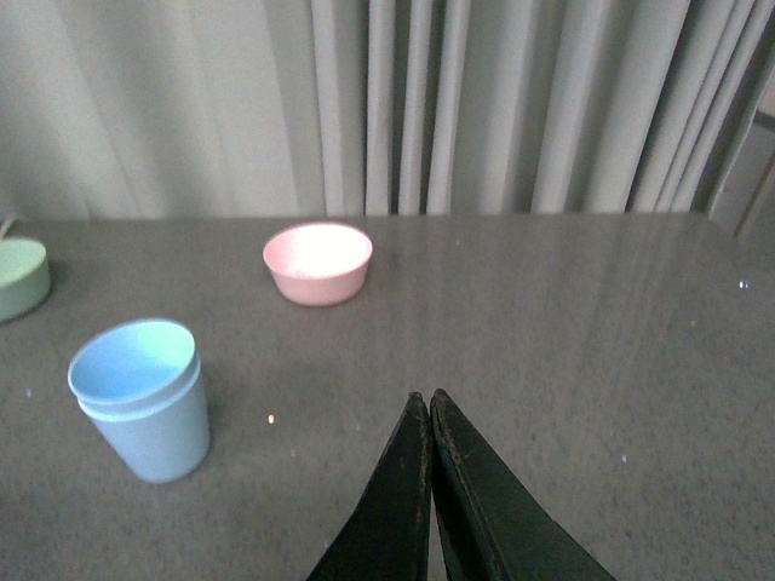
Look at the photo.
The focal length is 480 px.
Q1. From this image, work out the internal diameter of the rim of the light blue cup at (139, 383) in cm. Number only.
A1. 7.0

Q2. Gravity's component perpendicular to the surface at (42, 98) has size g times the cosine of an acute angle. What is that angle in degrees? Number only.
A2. 87

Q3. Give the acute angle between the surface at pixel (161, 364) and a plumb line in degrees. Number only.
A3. 7

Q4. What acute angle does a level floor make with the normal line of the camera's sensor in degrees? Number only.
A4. 34

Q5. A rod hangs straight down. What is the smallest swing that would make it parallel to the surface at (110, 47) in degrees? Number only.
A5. 4

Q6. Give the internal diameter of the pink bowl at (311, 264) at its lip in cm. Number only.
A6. 11.2

